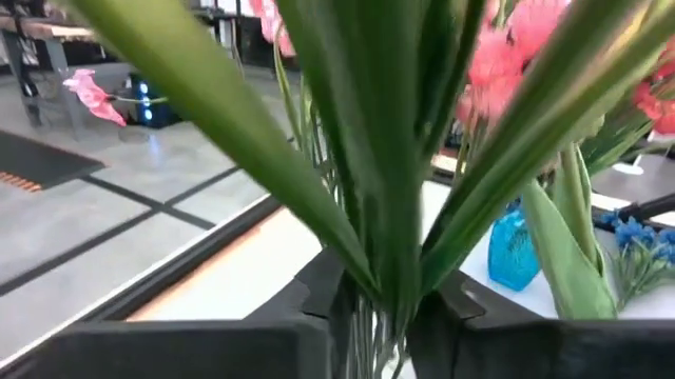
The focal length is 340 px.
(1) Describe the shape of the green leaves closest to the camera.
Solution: Long, narrow and strap-like
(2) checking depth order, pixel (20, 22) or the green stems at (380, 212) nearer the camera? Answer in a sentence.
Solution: Pretty sure it's the green stems at (380, 212).
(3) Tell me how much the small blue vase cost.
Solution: The photo can't show what the blue vase cost, so I can't tell.
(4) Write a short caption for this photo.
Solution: A gripper holds a bunch of green stems above a white surface, with colorful flowers nearby.
